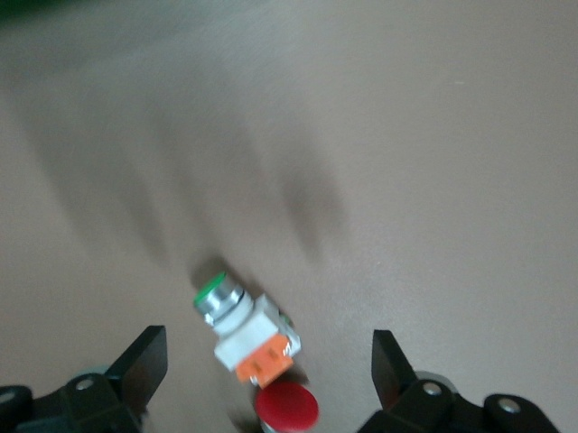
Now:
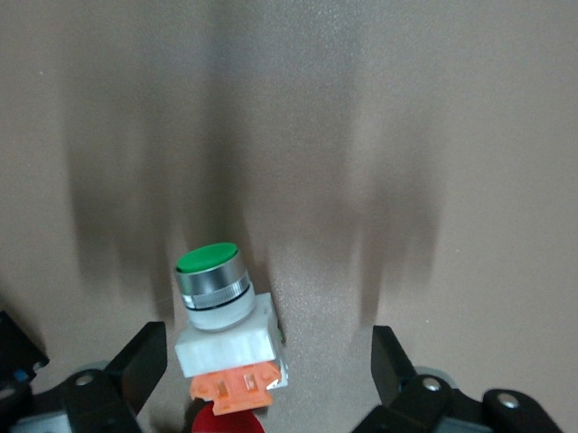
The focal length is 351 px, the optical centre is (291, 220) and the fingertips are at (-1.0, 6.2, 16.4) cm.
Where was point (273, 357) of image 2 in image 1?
[277, 330]
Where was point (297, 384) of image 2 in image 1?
[310, 347]
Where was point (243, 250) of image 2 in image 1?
[232, 274]
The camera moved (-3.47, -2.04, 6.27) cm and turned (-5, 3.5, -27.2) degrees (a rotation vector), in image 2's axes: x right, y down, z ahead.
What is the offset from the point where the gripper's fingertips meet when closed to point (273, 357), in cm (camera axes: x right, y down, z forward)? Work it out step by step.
In image 1: (277, 330)
Lens distortion: small
With the camera's turn undone = (277, 330) rotated by (5, -3.5, 27.2) degrees = (216, 276)
Shift in y = 276 - 357 = -81 px
Pixels from centre = 276 - 220 = 56 px
Depth = (focal length · move down - pixels from centre · move ahead) / shift = (351 · (-2.04) - 56 · 6.27) / (-81) = (-716.04 - 351.12) / (-81) = -1067.16 / (-81) = 13.2 cm
Right of the camera = (x - centre x) · depth / focal length = (273 - 291) · 13.2 / 351 = -0.7 cm
Down from the camera = (y - centre y) · depth / focal length = (357 - 220) · 13.2 / 351 = 5.2 cm
Offset = (right, down, depth) - fingertips = (-0.7, 5.2, 13.2) - (-1.0, 6.2, 16.4) = (0.3, -1.0, -3.2) cm
Would the fingertips close on that exact spot? maybe
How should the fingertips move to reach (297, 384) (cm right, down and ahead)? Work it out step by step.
In image 1: (310, 347)
Lens distortion: small
With the camera's turn undone = (310, 347) rotated by (5, -3.5, 27.2) degrees = (237, 305)
Shift in y = 305 - 384 = -79 px
Pixels from centre = 305 - 220 = 85 px
Depth = (focal length · move down - pixels from centre · move ahead) / shift = (351 · (-2.04) - 85 · 6.27) / (-79) = (-716.04 - 532.95) / (-79) = -1248.99 / (-79) = 15.8 cm
Right of the camera = (x - centre x) · depth / focal length = (297 - 291) · 15.8 / 351 = 0.3 cm
Down from the camera = (y - centre y) · depth / focal length = (384 - 220) · 15.8 / 351 = 7.4 cm
Offset = (right, down, depth) - fingertips = (0.3, 7.4, 15.8) - (-1.0, 6.2, 16.4) = (1.3, 1.2, -0.6) cm
Would the fingertips close on that exact spot? maybe
